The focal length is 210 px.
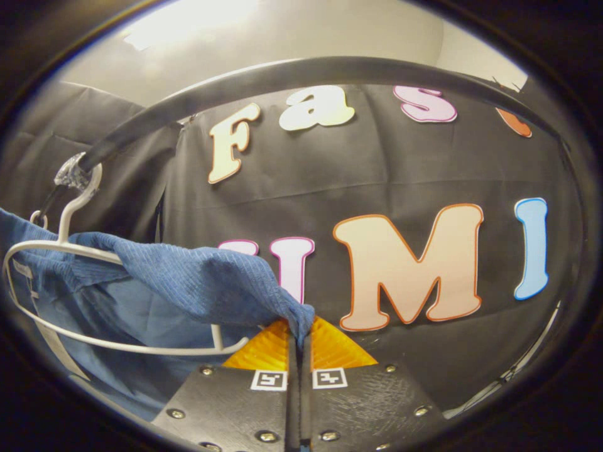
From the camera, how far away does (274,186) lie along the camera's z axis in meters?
0.560

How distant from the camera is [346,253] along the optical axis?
442mm

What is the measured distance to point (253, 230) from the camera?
0.560 m

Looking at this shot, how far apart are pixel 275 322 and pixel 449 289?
1.366 feet

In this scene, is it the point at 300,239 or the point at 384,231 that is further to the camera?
the point at 300,239

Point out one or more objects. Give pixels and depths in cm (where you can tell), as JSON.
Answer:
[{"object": "hook", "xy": [76, 201]}, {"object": "black rail", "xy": [303, 68]}, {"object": "white hanger", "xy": [95, 340]}, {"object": "blue shirt", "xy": [196, 282], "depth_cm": 10.1}]

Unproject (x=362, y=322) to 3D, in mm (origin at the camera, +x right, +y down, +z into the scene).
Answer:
(141, 250, 398)

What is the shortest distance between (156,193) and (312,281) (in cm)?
77.9

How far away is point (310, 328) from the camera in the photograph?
0.370 ft

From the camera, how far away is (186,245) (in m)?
0.657

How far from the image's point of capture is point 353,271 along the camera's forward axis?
0.426 meters

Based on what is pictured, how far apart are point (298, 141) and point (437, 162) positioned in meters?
0.399

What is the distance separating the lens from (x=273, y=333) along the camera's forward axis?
10.5 cm

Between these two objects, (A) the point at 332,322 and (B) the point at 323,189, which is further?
(B) the point at 323,189

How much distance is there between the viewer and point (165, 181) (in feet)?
2.490

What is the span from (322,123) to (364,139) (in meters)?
0.148

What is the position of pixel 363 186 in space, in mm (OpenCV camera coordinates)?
(147, -106, 453)

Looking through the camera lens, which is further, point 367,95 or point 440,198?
point 367,95
